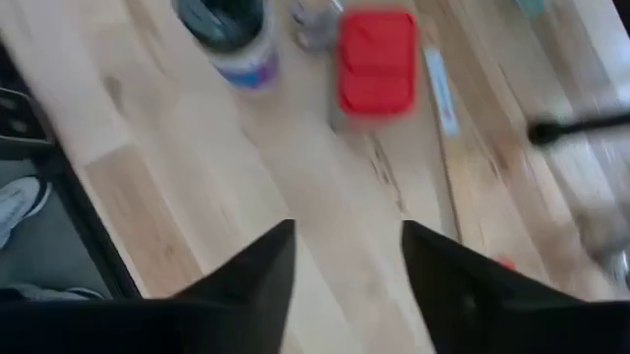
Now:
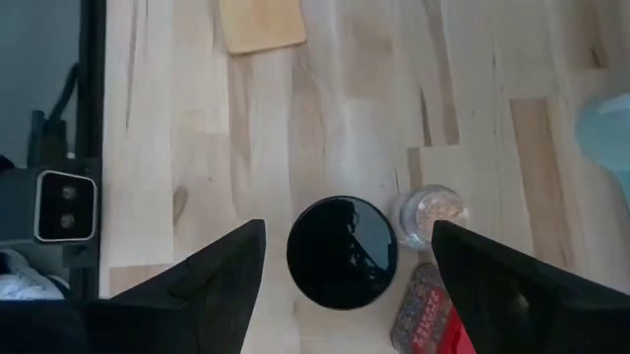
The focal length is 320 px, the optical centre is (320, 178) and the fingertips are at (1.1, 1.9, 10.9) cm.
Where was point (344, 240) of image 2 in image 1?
out of view
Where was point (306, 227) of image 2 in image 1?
out of view
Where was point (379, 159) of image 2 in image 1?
out of view
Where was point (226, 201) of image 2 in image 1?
[157, 78]
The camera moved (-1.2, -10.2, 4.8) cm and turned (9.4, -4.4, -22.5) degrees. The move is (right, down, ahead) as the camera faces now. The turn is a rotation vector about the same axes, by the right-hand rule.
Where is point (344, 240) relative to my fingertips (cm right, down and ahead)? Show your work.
Same point in image 1: out of view, so can't triangulate
Depth ≈ 12.4 cm
Right of the camera = (x − centre x) × depth / focal length = (344 − 320) × 12.4 / 320 = 0.9 cm
Down from the camera = (y − centre y) × depth / focal length = (240 − 178) × 12.4 / 320 = 2.4 cm
Offset = (right, down, depth) − fingertips = (0.9, 2.4, 12.4) − (1.1, 1.9, 10.9) = (-0.2, 0.5, 1.5) cm
Between the fingers? maybe
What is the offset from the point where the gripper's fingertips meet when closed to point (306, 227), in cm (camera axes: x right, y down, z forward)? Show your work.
Same point in image 1: out of view, so can't triangulate
Depth ≈ 12.4 cm
Right of the camera = (x − centre x) × depth / focal length = (306 − 320) × 12.4 / 320 = -0.5 cm
Down from the camera = (y − centre y) × depth / focal length = (227 − 178) × 12.4 / 320 = 1.9 cm
Offset = (right, down, depth) − fingertips = (-0.5, 1.9, 12.4) − (1.1, 1.9, 10.9) = (-1.6, 0.0, 1.5) cm
Between the fingers? maybe
